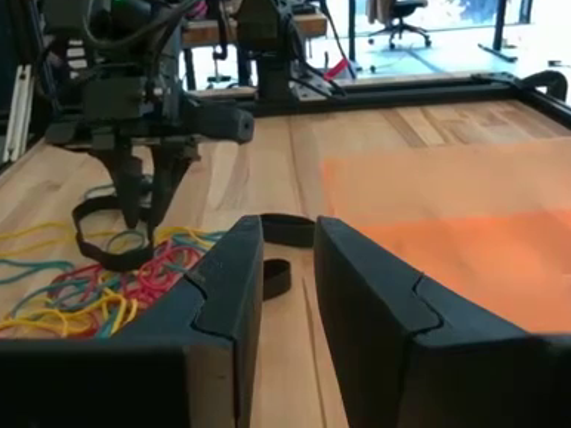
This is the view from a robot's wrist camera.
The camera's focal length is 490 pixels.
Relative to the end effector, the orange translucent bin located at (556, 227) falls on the right.
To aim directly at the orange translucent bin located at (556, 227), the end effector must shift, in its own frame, down.
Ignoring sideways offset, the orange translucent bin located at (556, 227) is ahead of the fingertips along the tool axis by 27 cm.
